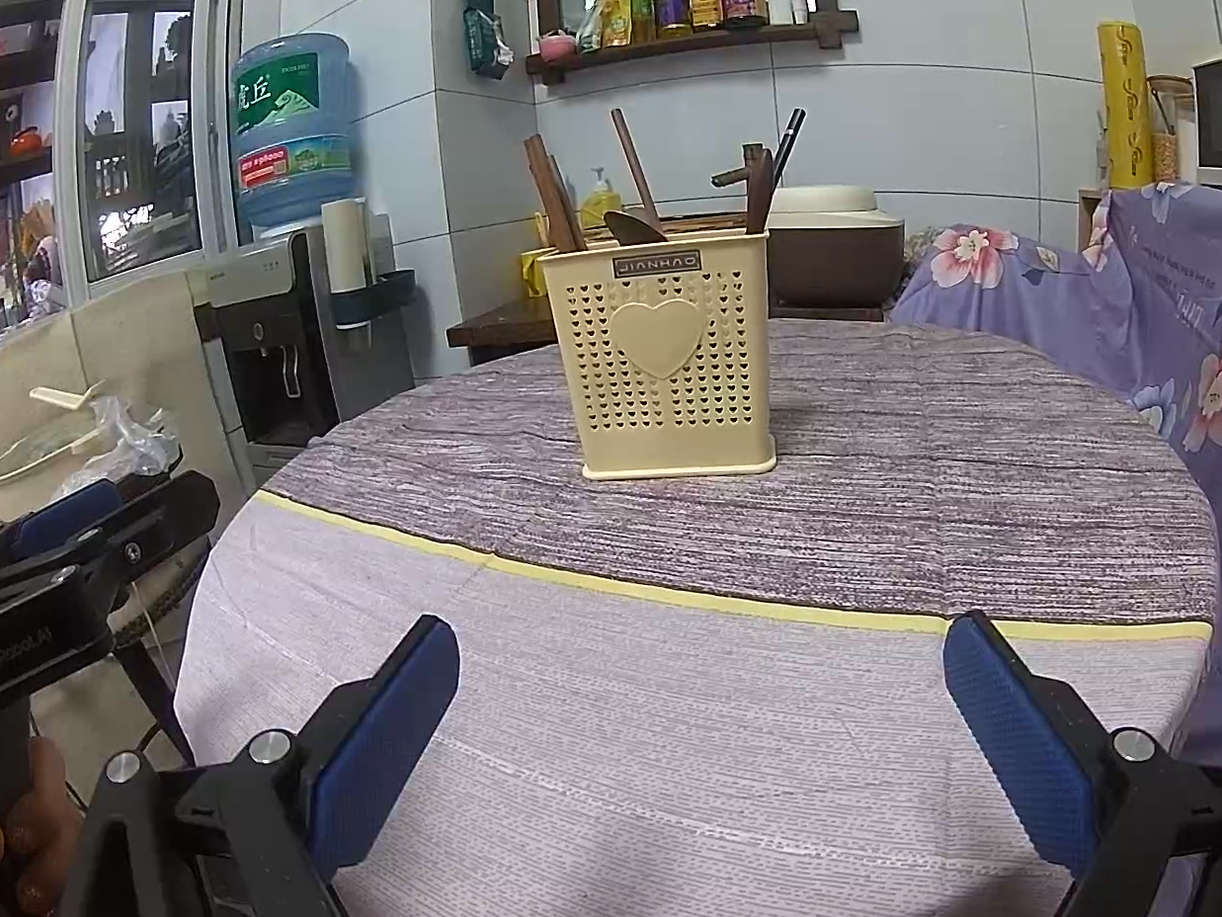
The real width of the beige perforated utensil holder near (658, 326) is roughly 5.1 in.
